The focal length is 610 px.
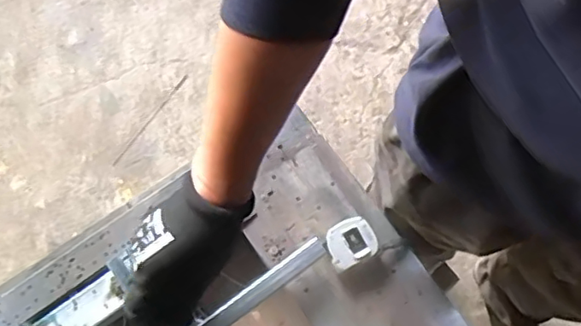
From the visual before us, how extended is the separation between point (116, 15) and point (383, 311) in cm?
123.4

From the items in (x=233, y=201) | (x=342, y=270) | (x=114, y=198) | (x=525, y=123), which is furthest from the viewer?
(x=114, y=198)

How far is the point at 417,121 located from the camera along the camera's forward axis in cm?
53.0

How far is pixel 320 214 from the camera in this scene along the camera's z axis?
74.2 cm

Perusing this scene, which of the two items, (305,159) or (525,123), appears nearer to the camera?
(525,123)

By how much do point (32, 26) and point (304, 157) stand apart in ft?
3.828

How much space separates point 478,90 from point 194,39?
1.232 metres

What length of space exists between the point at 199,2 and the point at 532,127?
1.353m

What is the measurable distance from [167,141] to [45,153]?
0.989 feet

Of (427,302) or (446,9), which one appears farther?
(427,302)

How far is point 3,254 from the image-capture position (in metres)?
1.439

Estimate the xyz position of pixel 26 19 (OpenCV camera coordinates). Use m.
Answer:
(-0.712, -0.388, 1.638)

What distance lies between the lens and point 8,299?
2.176ft

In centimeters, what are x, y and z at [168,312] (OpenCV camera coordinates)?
(-11.0, 13.5, 54.8)

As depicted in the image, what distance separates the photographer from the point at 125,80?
1.562 meters

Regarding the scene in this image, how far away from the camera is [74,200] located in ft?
4.815

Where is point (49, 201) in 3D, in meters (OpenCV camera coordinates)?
(-0.579, 0.094, 1.464)

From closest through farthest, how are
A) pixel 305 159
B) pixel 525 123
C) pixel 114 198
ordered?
pixel 525 123 → pixel 305 159 → pixel 114 198

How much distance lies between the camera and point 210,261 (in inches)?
21.48

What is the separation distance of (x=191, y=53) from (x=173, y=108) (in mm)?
160

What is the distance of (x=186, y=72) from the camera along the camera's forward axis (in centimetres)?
156.7

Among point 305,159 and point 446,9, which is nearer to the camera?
point 446,9

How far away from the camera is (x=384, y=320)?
68.8 cm
